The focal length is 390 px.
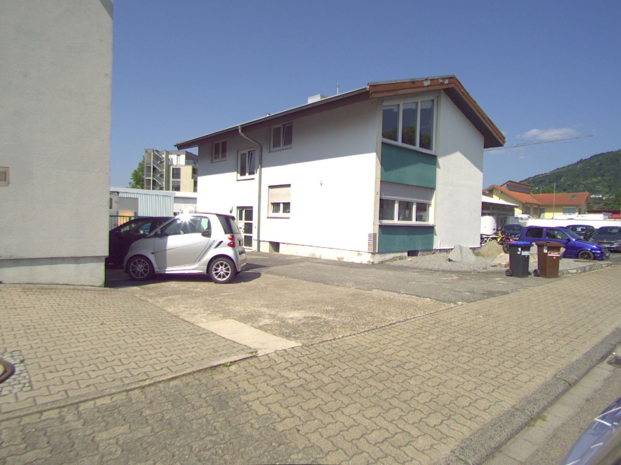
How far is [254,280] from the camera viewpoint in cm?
878

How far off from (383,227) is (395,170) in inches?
78.5

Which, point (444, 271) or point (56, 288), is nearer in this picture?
point (56, 288)

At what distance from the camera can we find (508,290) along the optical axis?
25.9 ft

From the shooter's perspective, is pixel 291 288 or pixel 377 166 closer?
pixel 291 288

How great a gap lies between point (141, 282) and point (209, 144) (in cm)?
1421

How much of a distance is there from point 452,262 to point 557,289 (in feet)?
14.6

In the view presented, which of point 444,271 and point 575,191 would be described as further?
point 575,191

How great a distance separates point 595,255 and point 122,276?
17.0m

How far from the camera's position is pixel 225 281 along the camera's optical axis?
8.56 metres

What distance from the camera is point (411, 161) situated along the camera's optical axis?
1412 cm

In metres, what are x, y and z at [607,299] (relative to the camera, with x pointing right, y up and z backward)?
(5.85, -1.28, -7.84)

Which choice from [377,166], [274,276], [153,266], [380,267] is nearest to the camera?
[153,266]

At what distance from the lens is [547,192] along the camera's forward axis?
74.6 meters

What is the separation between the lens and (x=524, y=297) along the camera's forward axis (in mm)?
7327

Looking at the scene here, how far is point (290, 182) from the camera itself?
1617 centimetres

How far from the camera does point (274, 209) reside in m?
17.3

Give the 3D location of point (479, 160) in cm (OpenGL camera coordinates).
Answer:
(771, 317, -1785)

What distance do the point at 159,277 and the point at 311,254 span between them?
7159 mm

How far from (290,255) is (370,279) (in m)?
6.46

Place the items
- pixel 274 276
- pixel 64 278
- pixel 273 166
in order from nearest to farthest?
pixel 64 278 < pixel 274 276 < pixel 273 166

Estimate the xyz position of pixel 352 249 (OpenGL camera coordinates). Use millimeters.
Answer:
(1478, -587, -13555)

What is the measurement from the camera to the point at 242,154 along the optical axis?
19.4 meters
